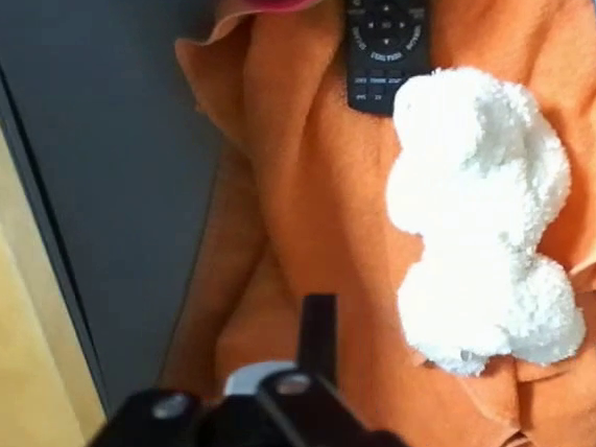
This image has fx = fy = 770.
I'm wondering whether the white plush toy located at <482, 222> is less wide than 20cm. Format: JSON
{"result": true}
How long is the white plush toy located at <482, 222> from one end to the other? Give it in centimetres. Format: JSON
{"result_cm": 15.0}
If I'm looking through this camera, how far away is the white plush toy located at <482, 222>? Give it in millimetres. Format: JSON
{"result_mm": 393}
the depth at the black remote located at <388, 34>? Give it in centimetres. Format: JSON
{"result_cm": 41.6}
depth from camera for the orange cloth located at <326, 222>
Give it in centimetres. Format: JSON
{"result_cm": 46.1}
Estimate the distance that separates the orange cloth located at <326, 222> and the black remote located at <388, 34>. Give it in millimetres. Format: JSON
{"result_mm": 115}
